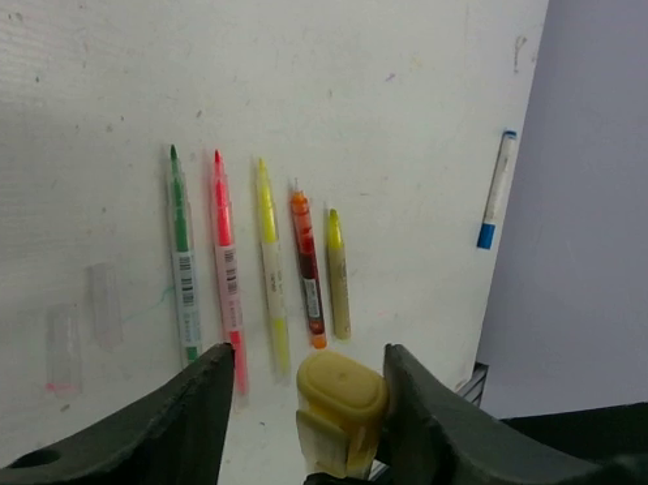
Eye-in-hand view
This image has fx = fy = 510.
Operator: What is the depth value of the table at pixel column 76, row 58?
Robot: The estimated depth of the table at pixel column 76, row 58 from the camera is 0.180 m.
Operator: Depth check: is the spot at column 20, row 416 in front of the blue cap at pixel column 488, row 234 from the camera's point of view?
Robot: yes
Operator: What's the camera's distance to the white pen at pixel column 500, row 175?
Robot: The estimated depth of the white pen at pixel column 500, row 175 from the camera is 0.606 m.
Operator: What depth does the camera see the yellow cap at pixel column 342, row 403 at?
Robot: In camera coordinates, the yellow cap at pixel column 342, row 403 has a depth of 0.128 m.
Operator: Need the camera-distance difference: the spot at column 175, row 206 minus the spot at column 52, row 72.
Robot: Compared with the spot at column 52, row 72, the spot at column 175, row 206 is farther from the lens by 0.048 m.
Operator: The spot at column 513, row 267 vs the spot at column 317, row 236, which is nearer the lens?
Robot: Checking the spot at column 513, row 267 against the spot at column 317, row 236, the one with less depth is the spot at column 317, row 236.
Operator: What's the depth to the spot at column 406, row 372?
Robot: The depth of the spot at column 406, row 372 is 0.118 m.
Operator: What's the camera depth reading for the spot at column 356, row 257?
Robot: The spot at column 356, row 257 lies at roughly 0.371 m from the camera.
